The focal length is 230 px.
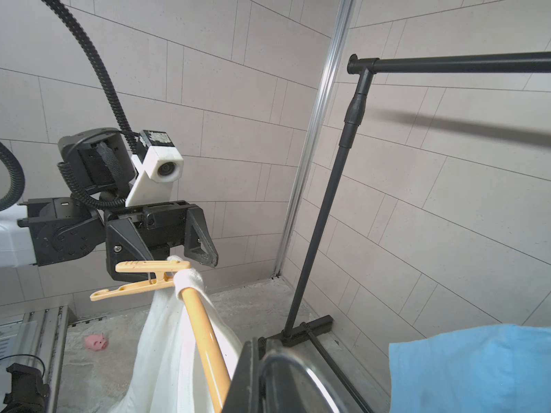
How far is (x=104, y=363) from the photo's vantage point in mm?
515

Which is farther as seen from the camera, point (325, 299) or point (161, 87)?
point (325, 299)

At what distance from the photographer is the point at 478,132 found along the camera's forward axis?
485 mm

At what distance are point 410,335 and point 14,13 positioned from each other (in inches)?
40.57

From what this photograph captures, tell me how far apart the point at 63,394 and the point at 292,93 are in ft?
3.022

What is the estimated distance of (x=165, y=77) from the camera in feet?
1.857

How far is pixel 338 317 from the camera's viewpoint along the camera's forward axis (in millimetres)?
750

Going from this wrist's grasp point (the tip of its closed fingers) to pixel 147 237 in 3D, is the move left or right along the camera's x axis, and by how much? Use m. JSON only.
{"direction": "left", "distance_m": 0.152}

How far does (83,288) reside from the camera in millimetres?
624

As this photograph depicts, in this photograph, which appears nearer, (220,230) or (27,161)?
(27,161)

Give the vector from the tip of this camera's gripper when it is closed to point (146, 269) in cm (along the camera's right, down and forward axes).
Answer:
(-10.6, -0.5, 9.8)

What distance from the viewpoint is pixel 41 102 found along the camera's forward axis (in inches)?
18.15

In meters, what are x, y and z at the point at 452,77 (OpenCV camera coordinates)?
(0.362, -0.246, 0.513)

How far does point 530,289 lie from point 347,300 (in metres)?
0.395

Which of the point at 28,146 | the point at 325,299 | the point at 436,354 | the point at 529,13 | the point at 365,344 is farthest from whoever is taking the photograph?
the point at 325,299

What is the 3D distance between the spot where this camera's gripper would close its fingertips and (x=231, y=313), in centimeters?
71.7

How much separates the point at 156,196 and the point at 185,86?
0.427 m

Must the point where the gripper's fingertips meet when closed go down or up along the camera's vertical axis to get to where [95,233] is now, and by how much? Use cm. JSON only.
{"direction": "up", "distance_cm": 2.5}

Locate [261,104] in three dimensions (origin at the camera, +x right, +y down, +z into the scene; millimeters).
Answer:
(-47, -288, 722)

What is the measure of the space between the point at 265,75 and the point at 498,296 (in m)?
0.731

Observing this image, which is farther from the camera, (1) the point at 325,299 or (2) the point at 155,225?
(1) the point at 325,299

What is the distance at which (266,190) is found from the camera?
84.7 centimetres

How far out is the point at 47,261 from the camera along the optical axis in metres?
0.257

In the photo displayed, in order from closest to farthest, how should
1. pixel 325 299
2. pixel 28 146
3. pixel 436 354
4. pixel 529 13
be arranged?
1. pixel 436 354
2. pixel 529 13
3. pixel 28 146
4. pixel 325 299

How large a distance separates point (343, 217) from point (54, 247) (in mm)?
671

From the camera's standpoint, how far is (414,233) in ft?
1.884

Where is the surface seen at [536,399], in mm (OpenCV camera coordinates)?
(186, 129, 170)
